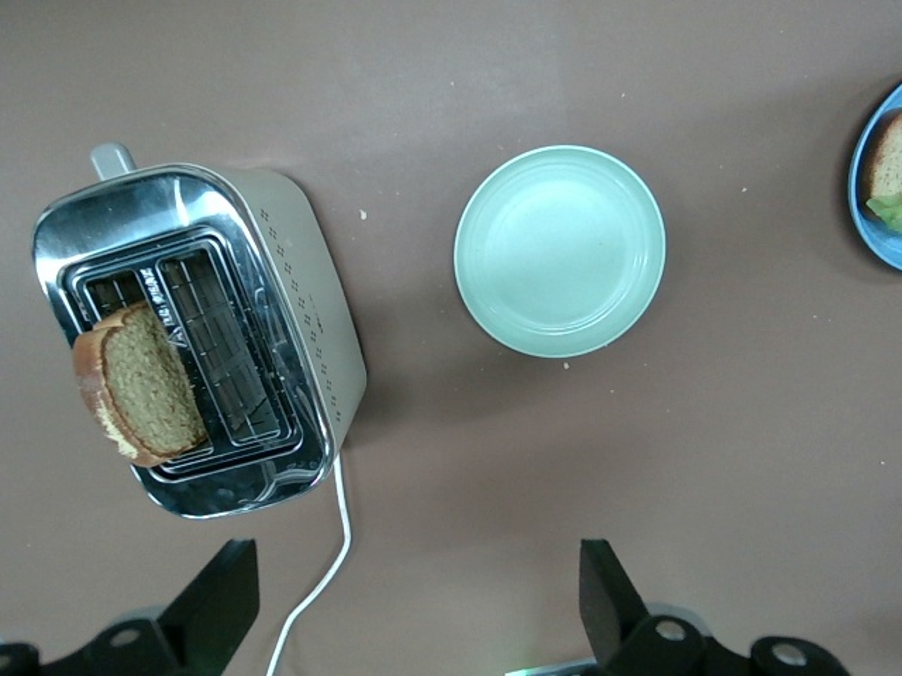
[request] How far is the green lettuce from me, looking through this camera, in cm?
[reply] 50.6
[request] The slice at [130, 372]: how long, in cm?
[reply] 10.2
[request] will need to grip the pale green plate, how wide is it
(in cm)
[reply] 19.7
[request] How much is the width of the slice at [130, 372], in cm?
[reply] 6.8
